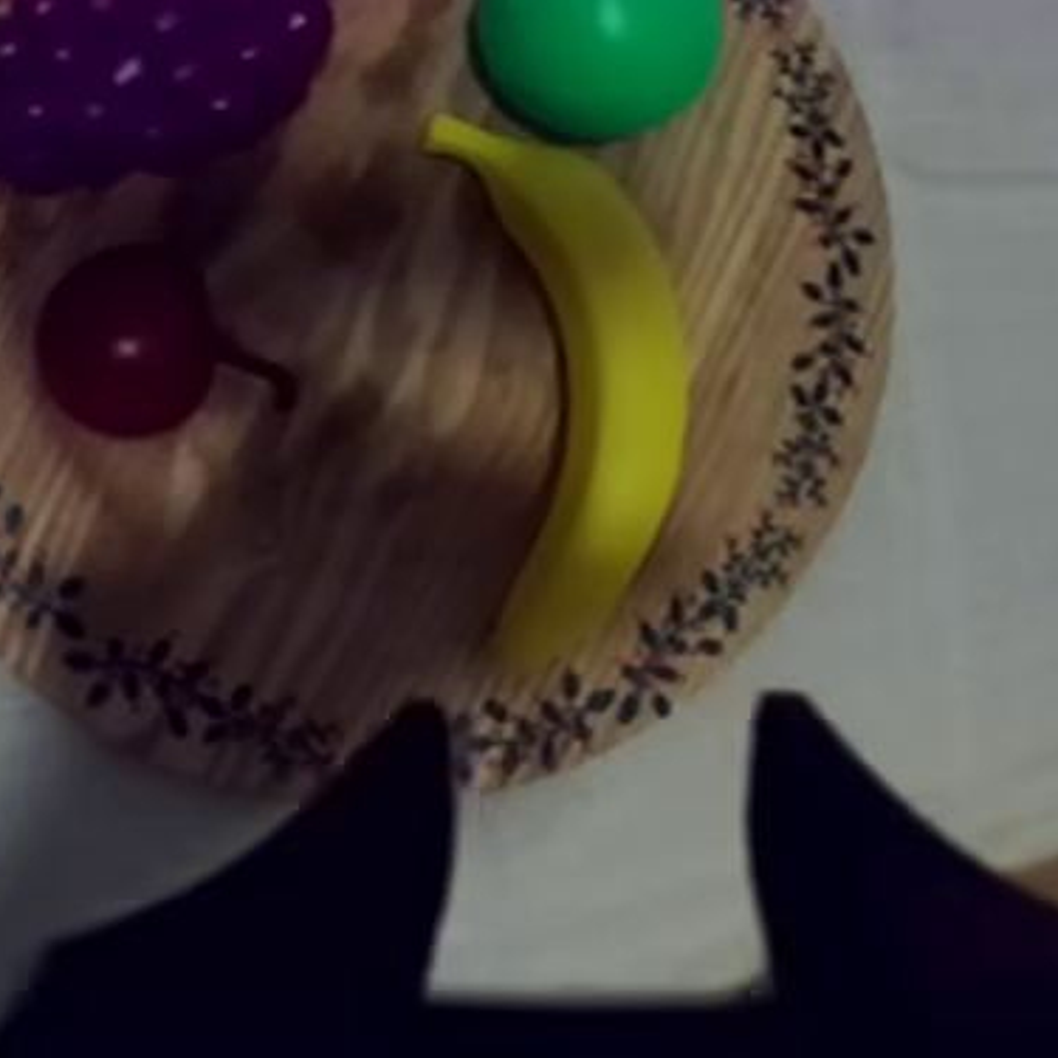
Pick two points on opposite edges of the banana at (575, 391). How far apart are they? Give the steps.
Physical size ~ 12.5 cm
Opposite edges: (544, 149), (605, 625)
Size in the image = sqrt((605 - 544)**2 + (625 - 149)**2) = 480 px
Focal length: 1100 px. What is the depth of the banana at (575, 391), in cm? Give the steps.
Depth = focal length * physical size / size in the image = 1100 * 12.5 / 480 = 28.6 cm
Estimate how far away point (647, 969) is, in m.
0.330
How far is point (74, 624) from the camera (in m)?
0.252
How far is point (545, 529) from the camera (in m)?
0.286
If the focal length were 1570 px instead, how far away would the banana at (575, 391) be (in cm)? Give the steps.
Depth = focal length * physical size / size in the image = 1570 * 12.5 / 480 = 40.9 cm
